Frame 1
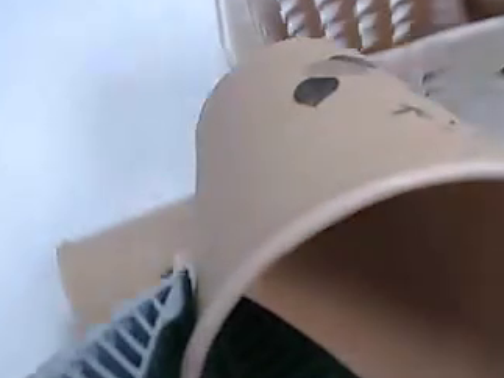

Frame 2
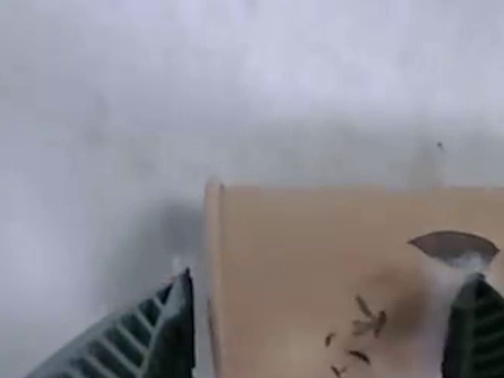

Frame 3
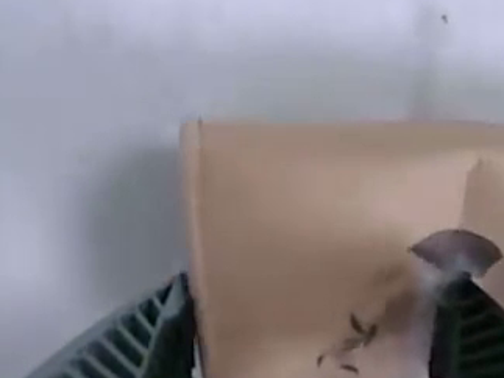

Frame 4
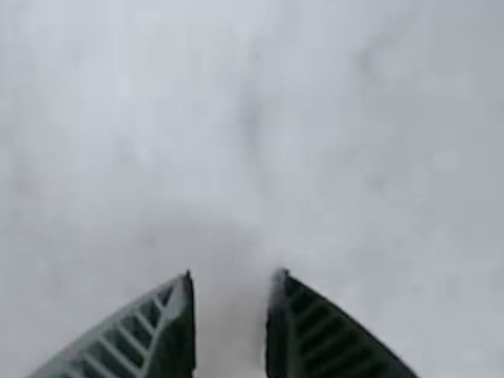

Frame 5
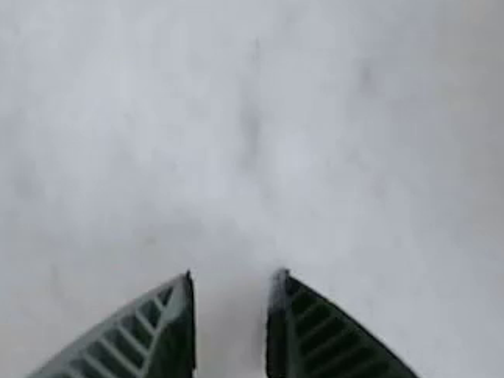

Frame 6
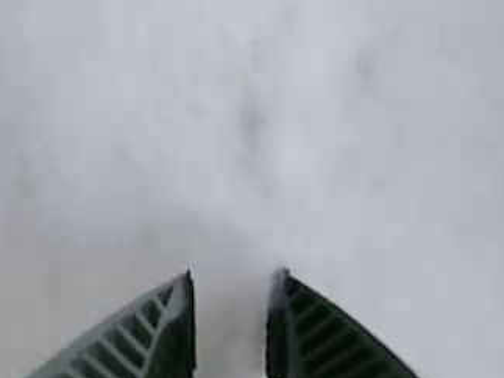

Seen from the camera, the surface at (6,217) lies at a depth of 164 mm.
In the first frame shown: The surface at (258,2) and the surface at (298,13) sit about 27 mm from each other.
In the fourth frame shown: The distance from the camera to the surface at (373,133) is 128 mm.
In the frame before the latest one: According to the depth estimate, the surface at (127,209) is 138 mm from the camera.
